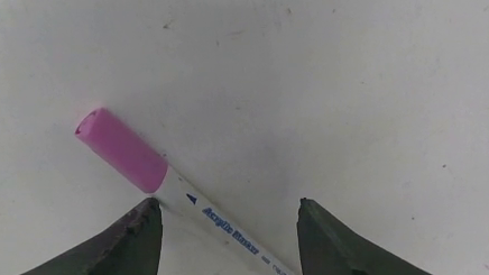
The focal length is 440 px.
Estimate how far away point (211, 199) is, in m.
0.165
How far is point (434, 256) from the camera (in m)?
0.211
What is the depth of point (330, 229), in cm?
11.2
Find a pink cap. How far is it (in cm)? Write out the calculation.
Pixel: (101, 130)
Edges: (85, 118), (161, 181)
Span in pixels = √((161 − 85)² + (181 − 118)²) = 99 px
Actual span ≈ 3.2 cm
Distance = focal length × actual span / span in pixels = 440 × 3.2 / 99 = 14.2 cm
